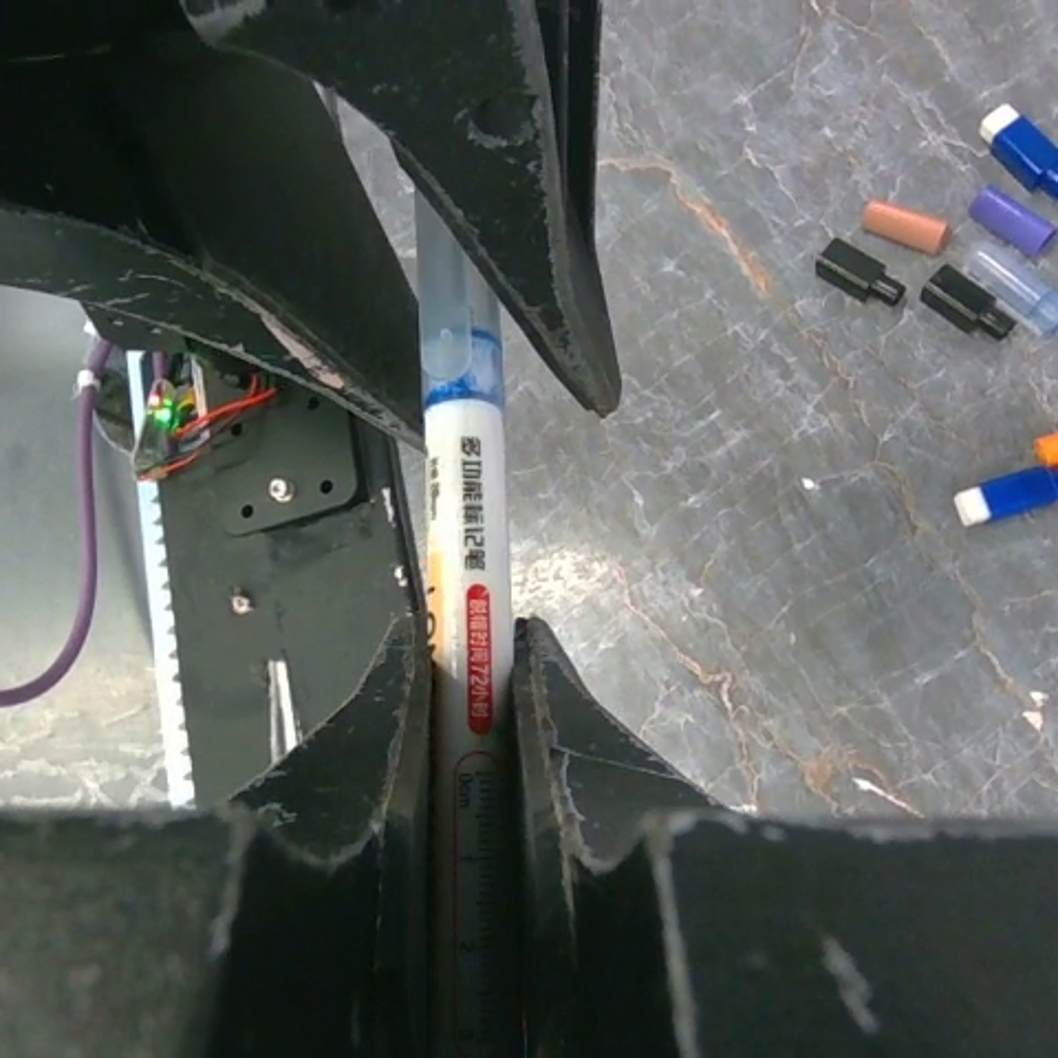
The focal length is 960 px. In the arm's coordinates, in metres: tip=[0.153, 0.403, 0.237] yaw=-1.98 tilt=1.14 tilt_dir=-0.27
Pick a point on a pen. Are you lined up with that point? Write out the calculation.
Pen: pixel (463, 508)
Where the gripper would land if lowered vertically: (662, 709)
Error right in the image ≈ 0.006 m (as if seen from straight overhead; perspective puts the point's pixel left of the landing spot)
Error up in the image ≈ 0.014 m
Image right, in the arm's axes = (cos(yaw), sin(yaw)) = (cos(-1.98), sin(-1.98)) = (-0.398, -0.917)
Image up, in the arm's axes = (-sin(yaw), cos(yaw)) = (0.917, -0.398)
Move = error right * image right + error up * image up = 0.006 * (-0.398, -0.917) + 0.014 * (0.917, -0.398) = (0.010, -0.011) m
Goal = tip + move = (0.153, 0.403) + (0.010, -0.011) = (0.163, 0.392) m
Length of the move = sqrt(0.010^2 + (-0.011)^2) = 0.015 m
Lined up (within 0.02 m)? 0.015 < 0.02, so yes
